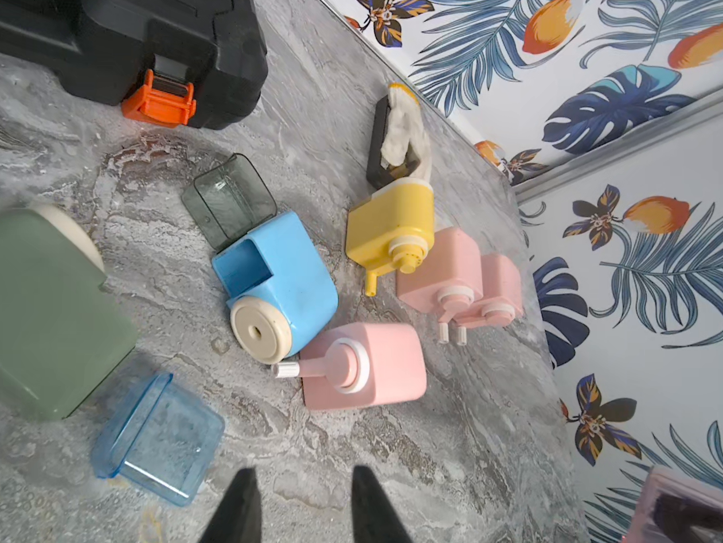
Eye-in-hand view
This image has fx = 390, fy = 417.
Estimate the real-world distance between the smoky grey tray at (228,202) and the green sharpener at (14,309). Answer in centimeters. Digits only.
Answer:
16.6
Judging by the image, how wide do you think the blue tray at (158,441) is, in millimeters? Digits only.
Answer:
60
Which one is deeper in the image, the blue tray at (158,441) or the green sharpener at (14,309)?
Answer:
blue tray
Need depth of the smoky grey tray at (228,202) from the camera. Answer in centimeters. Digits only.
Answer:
29.8
